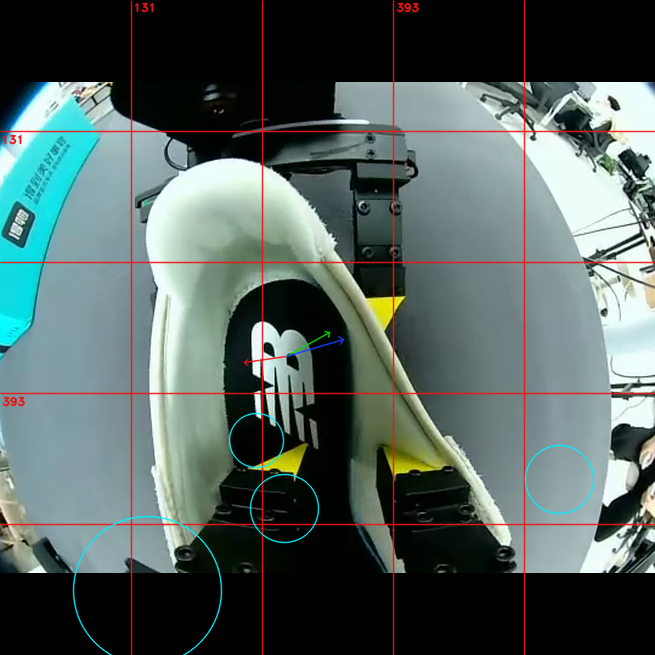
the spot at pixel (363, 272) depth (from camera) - 10.5 centimeters.
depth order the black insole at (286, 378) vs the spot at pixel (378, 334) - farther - The black insole at (286, 378).
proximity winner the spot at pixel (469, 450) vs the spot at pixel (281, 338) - The spot at pixel (281, 338).
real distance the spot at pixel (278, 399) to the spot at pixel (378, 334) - 5.8 centimeters.
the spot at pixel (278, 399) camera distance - 11.4 centimeters.
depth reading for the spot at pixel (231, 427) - 11.0 centimeters.
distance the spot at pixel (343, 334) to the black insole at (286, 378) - 3.3 centimeters.
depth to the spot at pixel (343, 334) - 11.8 centimeters.
